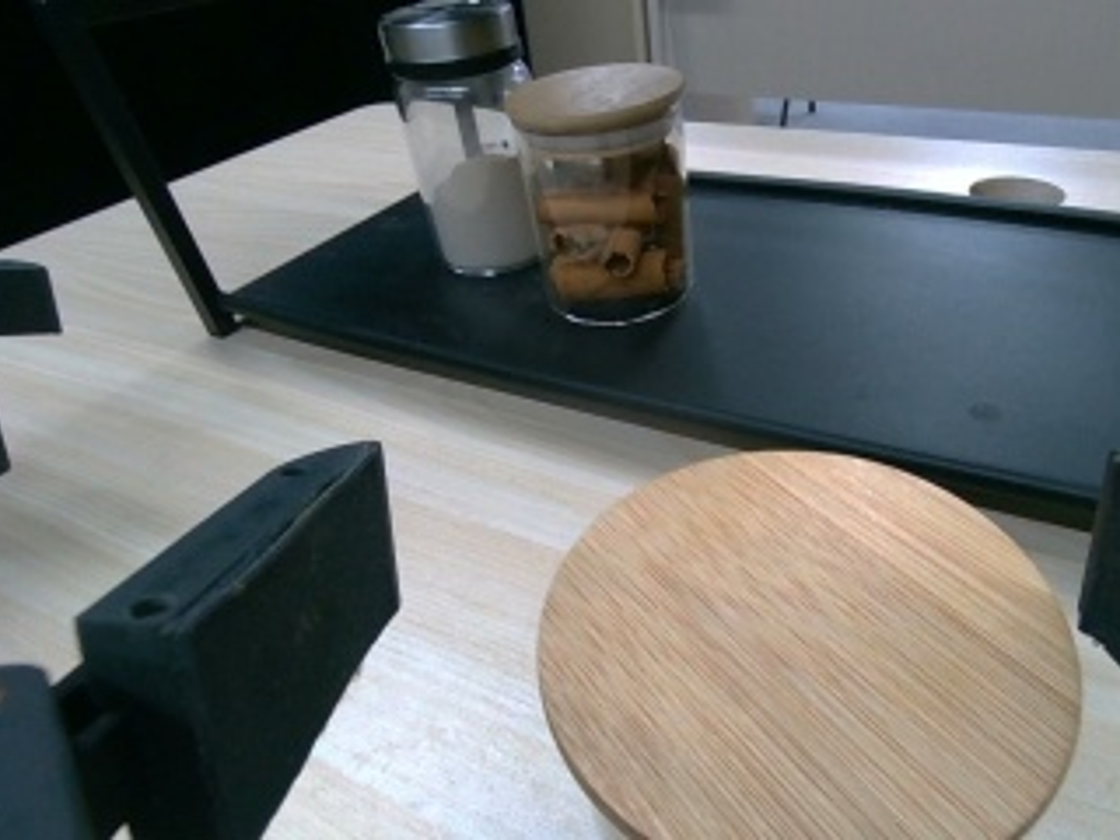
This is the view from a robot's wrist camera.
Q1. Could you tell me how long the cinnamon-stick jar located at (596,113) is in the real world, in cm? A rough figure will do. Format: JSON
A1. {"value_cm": 10}

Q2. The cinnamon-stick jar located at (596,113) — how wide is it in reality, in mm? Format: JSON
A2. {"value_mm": 61}

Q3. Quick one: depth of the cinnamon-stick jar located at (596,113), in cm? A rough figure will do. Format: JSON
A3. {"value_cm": 27}

